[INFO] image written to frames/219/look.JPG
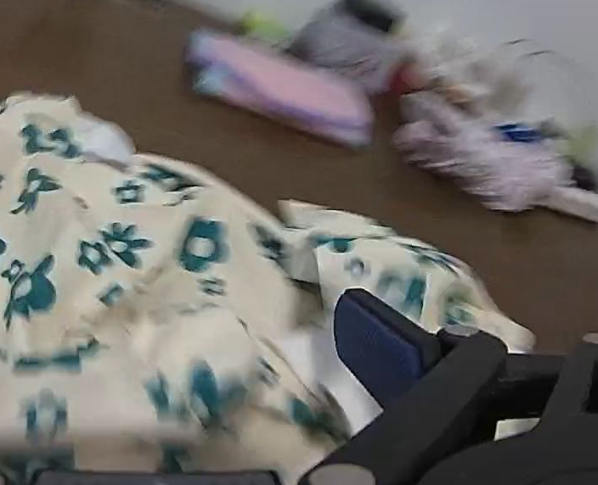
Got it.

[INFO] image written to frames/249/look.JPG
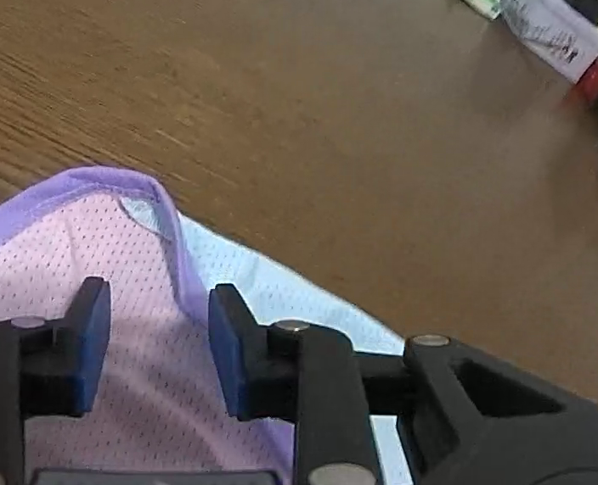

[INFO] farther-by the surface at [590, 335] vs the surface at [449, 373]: 0.232 m
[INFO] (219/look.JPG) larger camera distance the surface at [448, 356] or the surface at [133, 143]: The surface at [133, 143]
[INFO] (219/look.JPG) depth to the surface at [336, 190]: 0.471 m
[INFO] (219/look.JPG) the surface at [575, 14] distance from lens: 0.773 m
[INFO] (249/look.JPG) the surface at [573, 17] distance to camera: 0.619 m
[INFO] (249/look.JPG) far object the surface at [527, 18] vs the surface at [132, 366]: The surface at [527, 18]
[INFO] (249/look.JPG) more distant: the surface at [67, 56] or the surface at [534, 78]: The surface at [534, 78]
